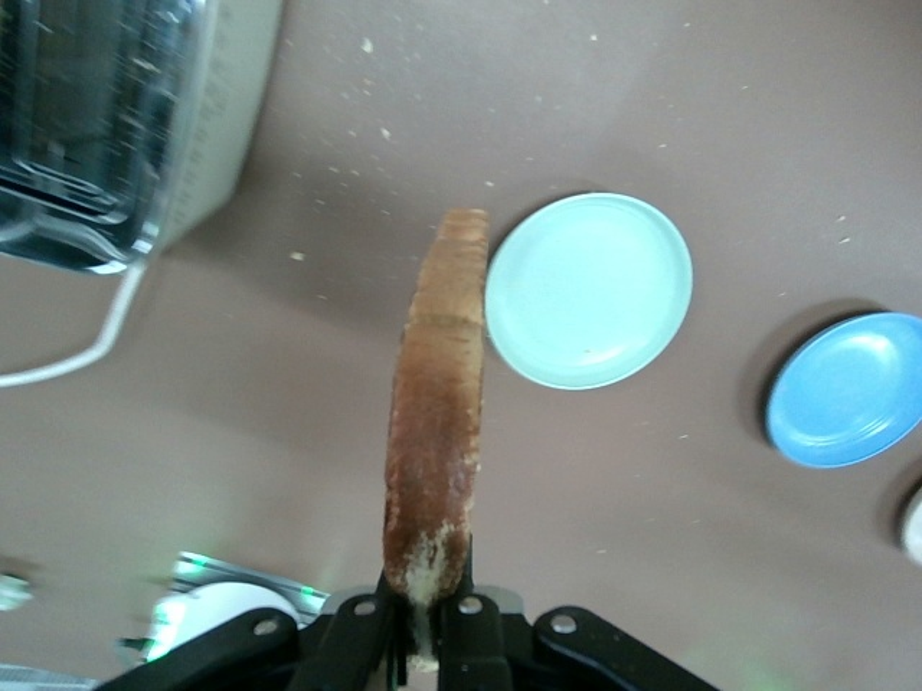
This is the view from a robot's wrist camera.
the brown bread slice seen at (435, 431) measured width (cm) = 2
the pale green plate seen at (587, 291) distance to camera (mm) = 547
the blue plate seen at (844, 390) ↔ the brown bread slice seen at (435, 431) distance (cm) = 68
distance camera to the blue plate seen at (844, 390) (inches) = 25
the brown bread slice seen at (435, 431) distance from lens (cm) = 11
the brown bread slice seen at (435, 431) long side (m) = 0.11
